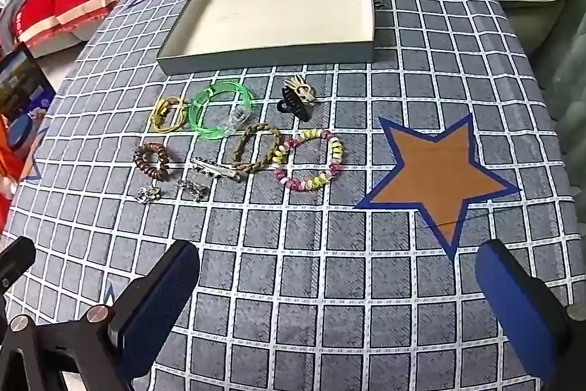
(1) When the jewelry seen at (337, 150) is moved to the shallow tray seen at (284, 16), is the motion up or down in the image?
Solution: up
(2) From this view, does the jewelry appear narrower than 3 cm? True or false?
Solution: false
